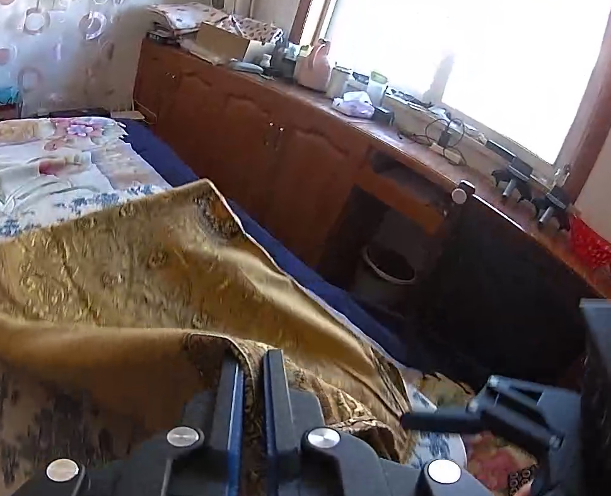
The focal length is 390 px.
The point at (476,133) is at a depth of 1.4 m.
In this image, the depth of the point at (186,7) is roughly 1.7 m.
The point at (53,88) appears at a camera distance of 1.5 m.
